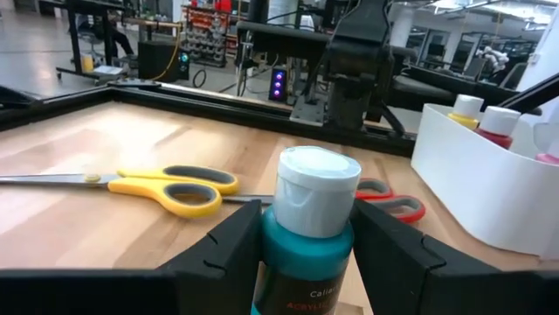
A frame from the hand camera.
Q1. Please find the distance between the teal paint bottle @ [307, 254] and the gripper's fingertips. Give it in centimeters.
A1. ~2.6 centimeters

